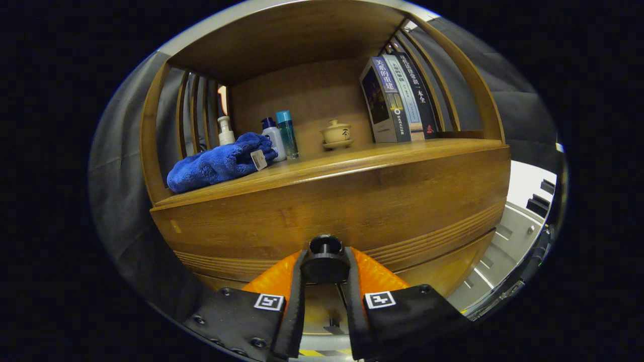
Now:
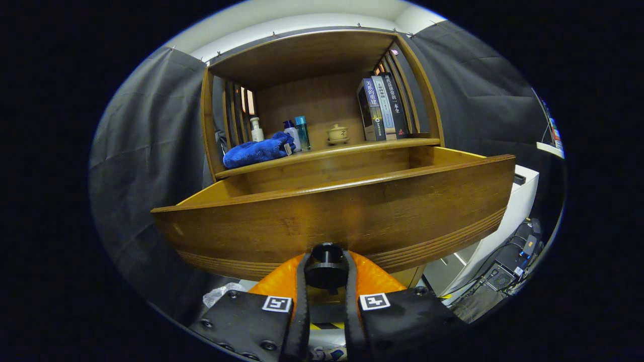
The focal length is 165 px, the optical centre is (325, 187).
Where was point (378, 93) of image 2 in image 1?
[394, 75]
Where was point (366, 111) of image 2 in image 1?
[376, 101]
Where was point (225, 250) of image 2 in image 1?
moved
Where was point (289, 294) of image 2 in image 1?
on the gripper
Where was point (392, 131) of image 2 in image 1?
[419, 129]
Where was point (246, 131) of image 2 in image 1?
[213, 136]
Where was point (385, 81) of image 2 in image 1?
[401, 62]
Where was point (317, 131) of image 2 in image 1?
[308, 132]
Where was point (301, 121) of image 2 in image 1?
[284, 118]
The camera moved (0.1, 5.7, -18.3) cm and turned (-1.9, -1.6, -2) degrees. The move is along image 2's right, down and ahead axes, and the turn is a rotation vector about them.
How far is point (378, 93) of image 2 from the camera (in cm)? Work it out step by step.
Same point in image 1: (394, 75)
Lens distortion: too large to triangulate
Depth ≈ 42.0 cm
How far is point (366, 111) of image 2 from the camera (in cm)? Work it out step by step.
Same point in image 1: (376, 101)
Lens distortion: too large to triangulate
Depth ≈ 50.9 cm
